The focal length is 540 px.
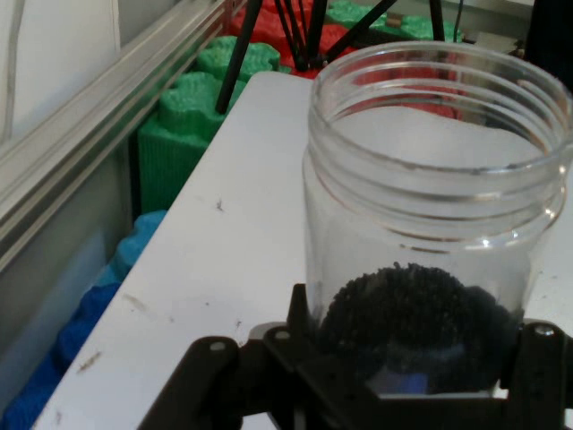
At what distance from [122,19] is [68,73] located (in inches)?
5.75

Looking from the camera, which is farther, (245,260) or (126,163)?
(126,163)

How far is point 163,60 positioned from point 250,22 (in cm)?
13.9

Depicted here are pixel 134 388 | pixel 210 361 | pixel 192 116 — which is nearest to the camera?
pixel 210 361

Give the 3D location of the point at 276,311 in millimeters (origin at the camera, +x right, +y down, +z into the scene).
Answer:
(-8, 72, 401)

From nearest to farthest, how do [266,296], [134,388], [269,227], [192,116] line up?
[134,388], [266,296], [269,227], [192,116]

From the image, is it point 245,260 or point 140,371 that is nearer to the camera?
point 140,371

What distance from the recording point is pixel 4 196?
0.466 metres

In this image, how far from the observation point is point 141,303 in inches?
15.27

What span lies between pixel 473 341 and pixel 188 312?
11.24 inches

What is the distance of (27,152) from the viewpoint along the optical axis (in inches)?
20.44

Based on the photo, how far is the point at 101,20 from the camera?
69.3 cm

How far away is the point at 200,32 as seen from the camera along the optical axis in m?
0.860

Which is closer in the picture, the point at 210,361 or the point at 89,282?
the point at 210,361

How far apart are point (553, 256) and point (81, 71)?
1.859 feet

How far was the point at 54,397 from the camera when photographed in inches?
12.77

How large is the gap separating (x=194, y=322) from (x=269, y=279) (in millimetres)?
72

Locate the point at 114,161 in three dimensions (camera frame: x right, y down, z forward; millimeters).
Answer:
(-267, -82, 841)

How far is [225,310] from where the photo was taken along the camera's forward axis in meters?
0.395

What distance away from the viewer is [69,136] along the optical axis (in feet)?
1.816

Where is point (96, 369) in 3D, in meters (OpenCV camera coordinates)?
(-0.120, 0.097, 0.342)

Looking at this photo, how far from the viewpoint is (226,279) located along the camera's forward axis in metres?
0.419

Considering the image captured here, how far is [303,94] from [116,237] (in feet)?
1.459
